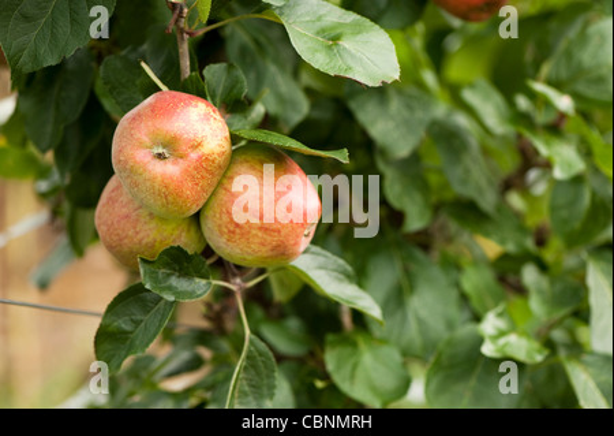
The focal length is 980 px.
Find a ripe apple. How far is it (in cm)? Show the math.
Location: (171, 153)
Endpoints: (158, 215), (183, 93)
Size in the image = √((183 − 158)² + (215 − 93)²) = 125 px
Real size ≈ 7.0 cm
Distance from the camera = focal length × real size ÷ size in the image = 980 × 7.0 ÷ 125 = 54.9 cm
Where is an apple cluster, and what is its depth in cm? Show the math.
Location: (194, 187)
Endpoints: (112, 157), (314, 231)
Size in the image = √((314 − 112)² + (231 − 157)²) = 215 px
Real size ≈ 12.4 cm
Distance from the camera = focal length × real size ÷ size in the image = 980 × 12.4 ÷ 215 = 56.5 cm
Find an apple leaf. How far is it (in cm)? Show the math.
Location: (289, 144)
Endpoints: (232, 131), (348, 159)
Size in the image = √((348 − 232)² + (159 − 131)²) = 119 px
Real size ≈ 6.7 cm
Distance from the camera = focal length × real size ÷ size in the image = 980 × 6.7 ÷ 119 = 55.2 cm
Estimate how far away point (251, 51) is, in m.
0.753
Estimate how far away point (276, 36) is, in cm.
79.5
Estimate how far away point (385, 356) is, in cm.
79.8
